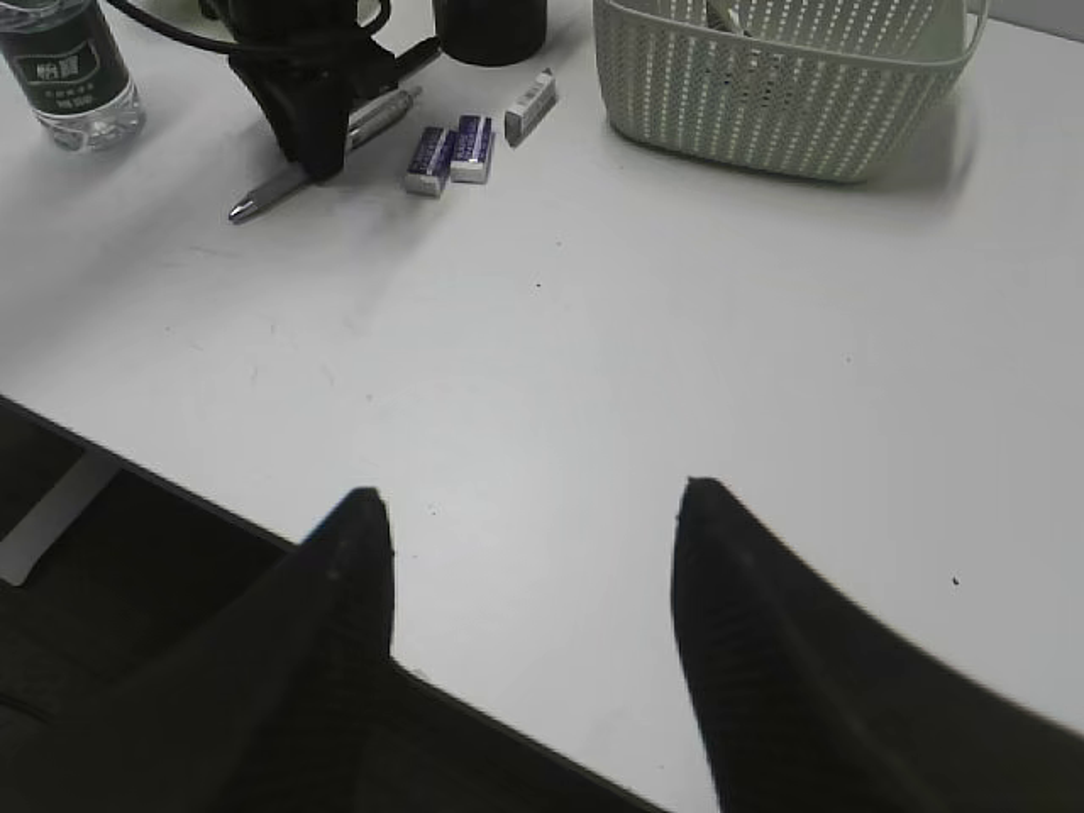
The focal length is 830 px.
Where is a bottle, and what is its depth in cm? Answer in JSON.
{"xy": [58, 46], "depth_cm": 44.6}
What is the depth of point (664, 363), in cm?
40.9
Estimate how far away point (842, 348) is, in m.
0.416
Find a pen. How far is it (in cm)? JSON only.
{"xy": [393, 105], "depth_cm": 52.6}
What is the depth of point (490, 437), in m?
0.384
